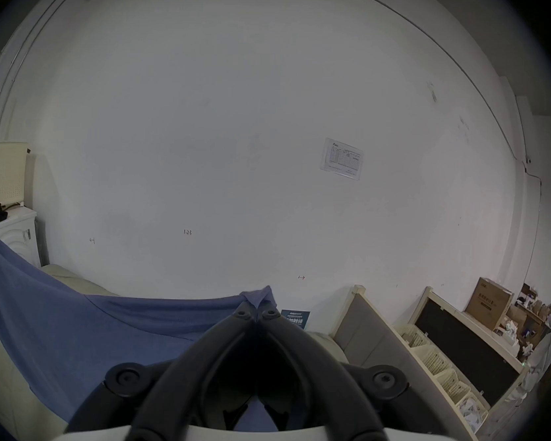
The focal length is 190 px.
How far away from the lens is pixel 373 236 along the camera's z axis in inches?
37.68

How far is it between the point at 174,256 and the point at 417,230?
1.448m

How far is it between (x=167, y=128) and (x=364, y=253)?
1217 mm

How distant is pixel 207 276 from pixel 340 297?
30.06 inches

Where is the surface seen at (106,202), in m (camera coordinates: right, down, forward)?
(-0.918, -0.103, 0.737)

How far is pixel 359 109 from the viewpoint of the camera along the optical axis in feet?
2.678

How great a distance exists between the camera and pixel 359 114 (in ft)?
2.699

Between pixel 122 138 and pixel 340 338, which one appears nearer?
pixel 122 138

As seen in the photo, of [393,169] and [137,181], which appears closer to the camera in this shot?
[137,181]

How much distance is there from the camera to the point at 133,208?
2.522ft

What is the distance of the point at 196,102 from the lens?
723mm

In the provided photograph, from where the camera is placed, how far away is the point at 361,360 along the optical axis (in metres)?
0.652

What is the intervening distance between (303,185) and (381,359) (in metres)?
0.855

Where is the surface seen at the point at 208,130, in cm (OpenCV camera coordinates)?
(-29.8, -41.7, 75.8)

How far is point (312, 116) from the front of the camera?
80.3 centimetres

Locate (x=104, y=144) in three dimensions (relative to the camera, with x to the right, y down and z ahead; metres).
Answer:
(-0.931, -0.431, 0.677)

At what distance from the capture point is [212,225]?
2.761 ft

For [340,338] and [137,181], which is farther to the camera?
[340,338]

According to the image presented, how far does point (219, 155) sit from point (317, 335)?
1.113 m

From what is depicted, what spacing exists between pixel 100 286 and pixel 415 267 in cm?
212.5

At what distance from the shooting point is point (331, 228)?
918mm
